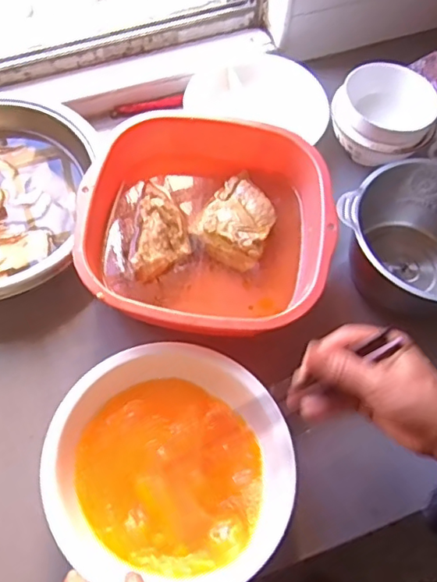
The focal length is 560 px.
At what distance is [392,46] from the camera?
85.3cm

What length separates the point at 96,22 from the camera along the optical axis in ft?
2.70

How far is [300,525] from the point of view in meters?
0.57

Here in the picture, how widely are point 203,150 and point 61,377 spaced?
311mm

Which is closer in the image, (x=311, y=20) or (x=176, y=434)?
(x=176, y=434)

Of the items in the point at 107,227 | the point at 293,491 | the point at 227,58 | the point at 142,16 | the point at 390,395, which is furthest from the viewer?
the point at 142,16

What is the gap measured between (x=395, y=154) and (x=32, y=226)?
44.7cm

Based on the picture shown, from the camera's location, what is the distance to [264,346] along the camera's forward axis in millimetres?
675

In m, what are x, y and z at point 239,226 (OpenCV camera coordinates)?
(0.023, -0.074, 0.631)

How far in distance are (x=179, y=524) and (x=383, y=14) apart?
73.5 cm

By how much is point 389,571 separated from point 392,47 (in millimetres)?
1015

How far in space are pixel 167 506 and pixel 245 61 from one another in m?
0.58

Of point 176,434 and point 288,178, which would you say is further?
point 288,178

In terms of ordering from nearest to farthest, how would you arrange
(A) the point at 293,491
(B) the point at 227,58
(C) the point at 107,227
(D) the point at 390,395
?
(D) the point at 390,395 → (A) the point at 293,491 → (C) the point at 107,227 → (B) the point at 227,58

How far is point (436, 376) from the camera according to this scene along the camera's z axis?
1.505 ft

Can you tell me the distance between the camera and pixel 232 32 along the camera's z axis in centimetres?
79.1

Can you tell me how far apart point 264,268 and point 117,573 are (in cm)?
32.6

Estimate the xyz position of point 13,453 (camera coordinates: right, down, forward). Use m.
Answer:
(-0.210, 0.165, 0.571)

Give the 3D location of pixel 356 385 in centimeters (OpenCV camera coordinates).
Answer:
(11.2, 7.7, 47.3)

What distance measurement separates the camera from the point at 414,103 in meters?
0.71

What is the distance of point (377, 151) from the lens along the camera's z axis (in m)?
0.69

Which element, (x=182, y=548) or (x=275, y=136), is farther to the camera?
(x=275, y=136)

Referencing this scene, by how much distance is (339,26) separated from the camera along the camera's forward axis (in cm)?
80.0
